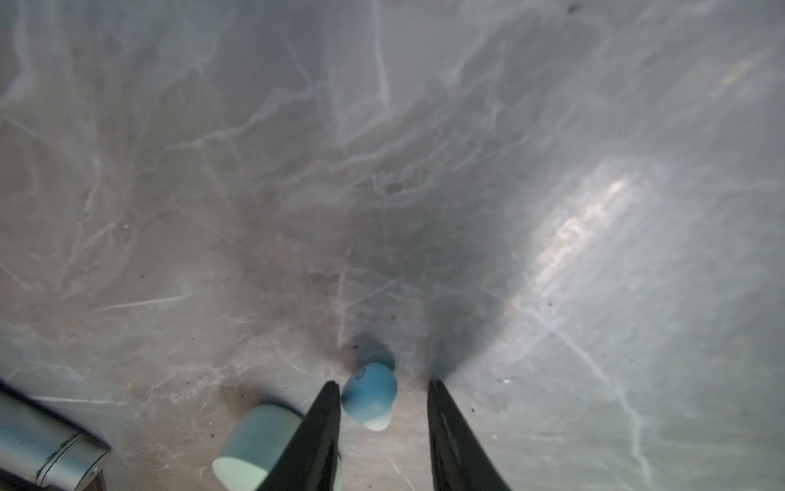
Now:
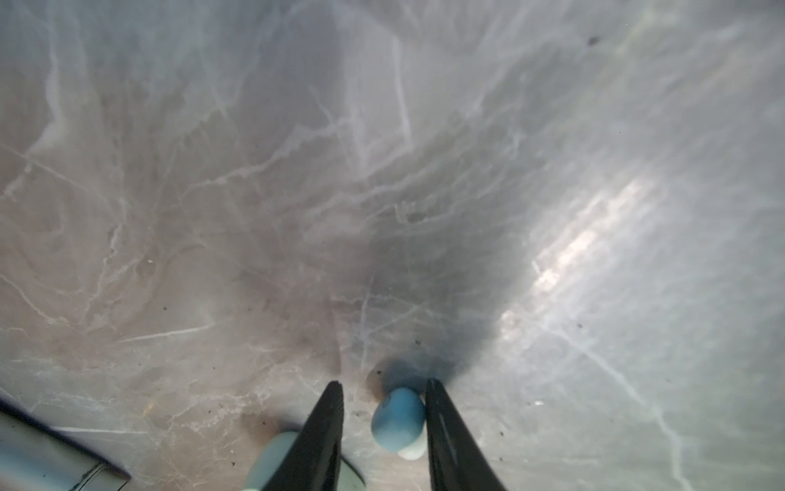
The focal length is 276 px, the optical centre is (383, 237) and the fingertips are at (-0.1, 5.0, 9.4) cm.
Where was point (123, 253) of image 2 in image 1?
[98, 217]
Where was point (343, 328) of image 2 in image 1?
[321, 301]
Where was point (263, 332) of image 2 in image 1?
[241, 303]
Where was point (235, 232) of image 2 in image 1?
[213, 198]
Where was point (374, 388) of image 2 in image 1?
[350, 363]
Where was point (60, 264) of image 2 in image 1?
[34, 227]
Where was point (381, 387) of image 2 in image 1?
[356, 361]
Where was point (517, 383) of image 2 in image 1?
[488, 360]
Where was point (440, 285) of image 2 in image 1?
[416, 260]
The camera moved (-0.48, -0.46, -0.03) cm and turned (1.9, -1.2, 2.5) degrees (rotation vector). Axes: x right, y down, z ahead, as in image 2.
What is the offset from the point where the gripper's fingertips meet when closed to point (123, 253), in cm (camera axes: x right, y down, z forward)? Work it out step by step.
Same point in image 1: (98, 217)
Lens distortion: small, but non-square pixels can throw off triangulation
Depth by eye ≈ 10.4 cm
Right of the camera = (x − centre x) × depth ÷ focal length = (123 − 383) × 10.4 ÷ 276 = -9.8 cm
Down from the camera = (y − centre y) × depth ÷ focal length = (253 − 237) × 10.4 ÷ 276 = 0.6 cm
Offset = (right, down, depth) − fingertips = (-9.8, 0.6, 10.4) − (-0.1, 5.0, 9.4) = (-9.7, -4.4, 1.0) cm
Between the fingers? no
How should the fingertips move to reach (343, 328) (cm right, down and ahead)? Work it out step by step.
Same point in image 1: (321, 301)
Lens distortion: small, but non-square pixels can throw off triangulation
Depth by eye ≈ 9.3 cm
Right of the camera ≈ -1.4 cm
Down from the camera ≈ 2.9 cm
Offset = (right, down, depth) − fingertips = (-1.4, 2.9, 9.3) − (-0.1, 5.0, 9.4) = (-1.3, -2.1, -0.1) cm
Between the fingers? no
